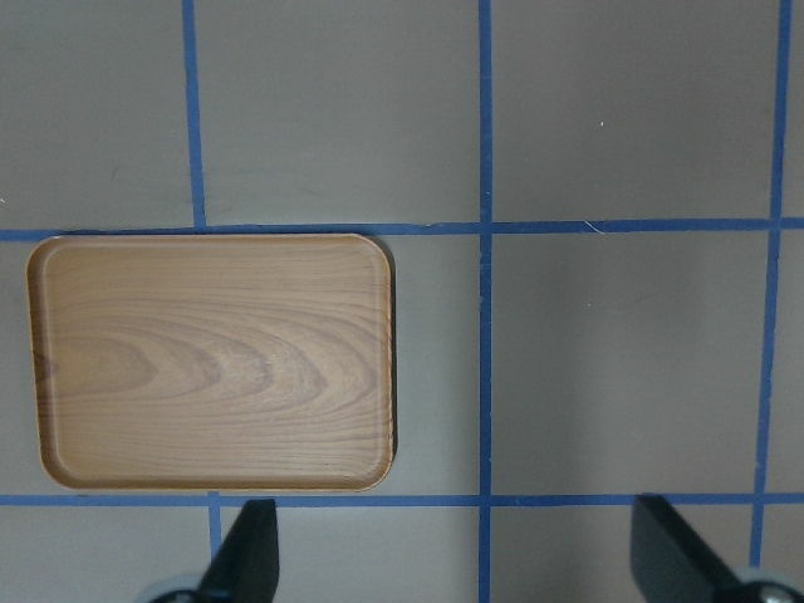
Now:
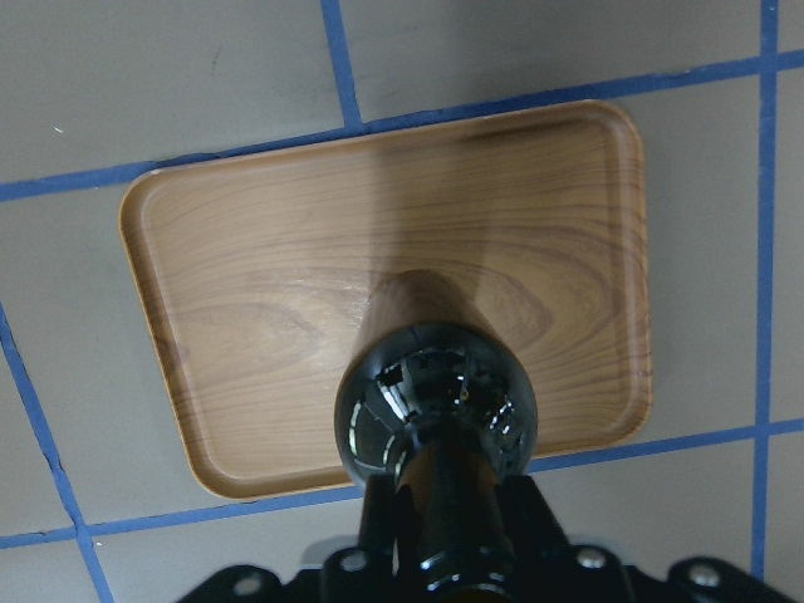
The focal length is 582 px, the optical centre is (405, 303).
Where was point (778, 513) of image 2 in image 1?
[499, 575]
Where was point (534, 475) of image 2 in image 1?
[305, 509]
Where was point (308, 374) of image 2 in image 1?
[142, 399]
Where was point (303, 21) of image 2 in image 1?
[176, 156]
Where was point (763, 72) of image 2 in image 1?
[482, 233]
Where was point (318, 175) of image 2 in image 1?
[171, 256]
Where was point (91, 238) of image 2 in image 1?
[7, 275]
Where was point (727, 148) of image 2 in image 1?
[457, 281]
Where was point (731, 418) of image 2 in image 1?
[460, 486]
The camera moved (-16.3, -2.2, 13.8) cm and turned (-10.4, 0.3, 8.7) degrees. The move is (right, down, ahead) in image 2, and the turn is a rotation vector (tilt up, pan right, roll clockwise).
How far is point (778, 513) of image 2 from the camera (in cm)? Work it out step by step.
Match in image 1: (499, 575)
Lens distortion: small
Without the rotation = (499, 575) rotated by (10.4, -0.3, -8.7) degrees = (520, 440)
Shift in x = 520 − 778 = -258 px
Pixels from centre = 520 − 405 = 115 px
Depth = (focal length × move right − pixels from centre × move ahead) ÷ shift = (582 × (-16.3) − 115 × 13.8) ÷ (-258) = (-9486.6 − 1587) ÷ (-258) = -11073.6 ÷ (-258) = 42.9 cm
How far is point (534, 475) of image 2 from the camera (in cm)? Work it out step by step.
Match in image 1: (305, 509)
Lens distortion: small
Without the rotation = (305, 509) rotated by (10.4, -0.3, -8.7) degrees = (330, 409)
Shift in x = 330 − 534 = -204 px
Pixels from centre = 330 − 405 = -75 px
Depth = (focal length × move right − pixels from centre × move ahead) ÷ shift = (582 × (-16.3) − (-75) × 13.8) ÷ (-204) = (-9486.6 − (-1035)) ÷ (-204) = -8451.6 ÷ (-204) = 41.4 cm
